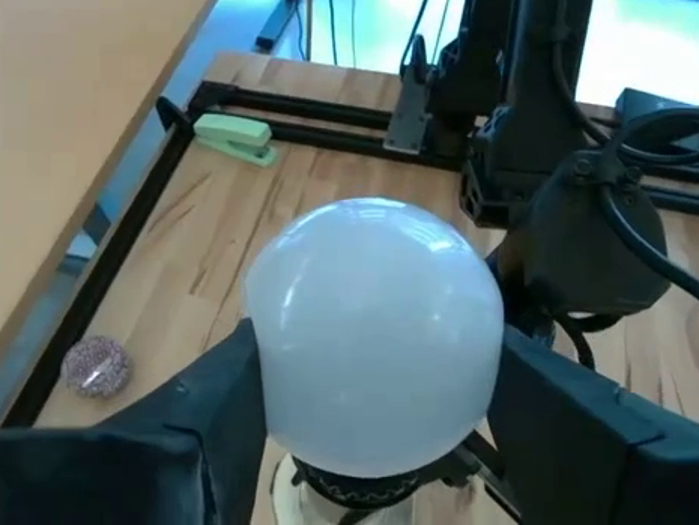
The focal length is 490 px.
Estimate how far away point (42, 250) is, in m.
0.557
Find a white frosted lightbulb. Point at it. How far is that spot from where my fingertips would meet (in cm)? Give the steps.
Where the fingertips would meet: pixel (365, 343), depth ≈ 11.0 cm
White frosted lightbulb: pixel (378, 330), depth ≈ 8.8 cm
Forward = object depth - fingertip depth = 8.8 - 11.0 = -2.2 cm
Right of the fingertips ≈ 0.0 cm
Down from the fingertips ≈ -0.6 cm
Distance = sqrt(forward^2 + right^2 + down^2) = sqrt((-2.2)^2 + 0.0^2 + (-0.6)^2) = 2.3 cm
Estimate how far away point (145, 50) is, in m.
0.777
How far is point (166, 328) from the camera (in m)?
0.576
